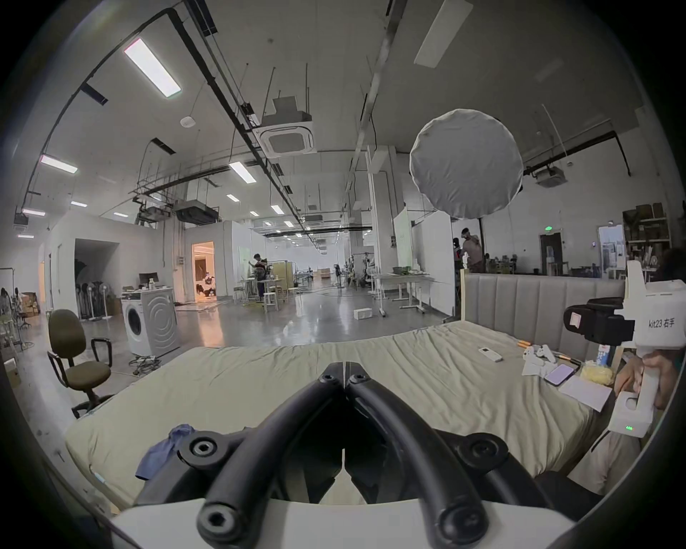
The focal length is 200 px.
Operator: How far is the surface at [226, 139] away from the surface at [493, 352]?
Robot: They're about 680.7 cm apart.
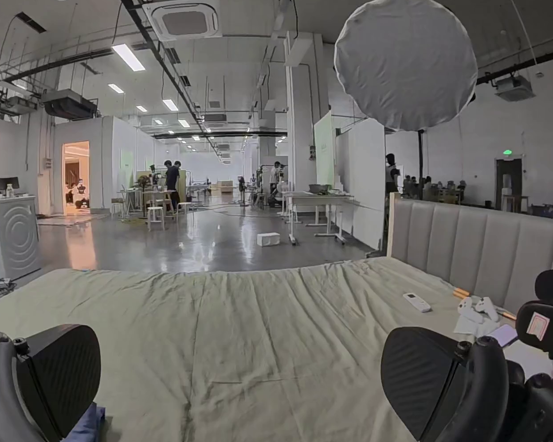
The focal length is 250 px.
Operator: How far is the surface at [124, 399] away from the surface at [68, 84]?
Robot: They're about 808.7 cm apart.
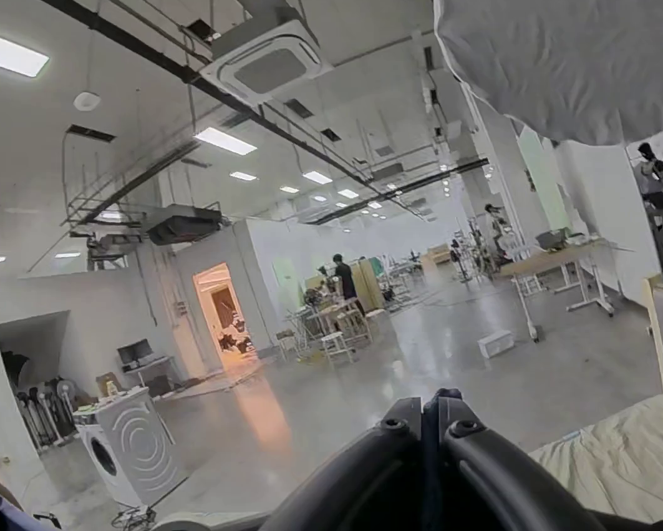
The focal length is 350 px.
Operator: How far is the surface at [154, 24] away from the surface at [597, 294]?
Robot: They're about 665.6 cm apart.
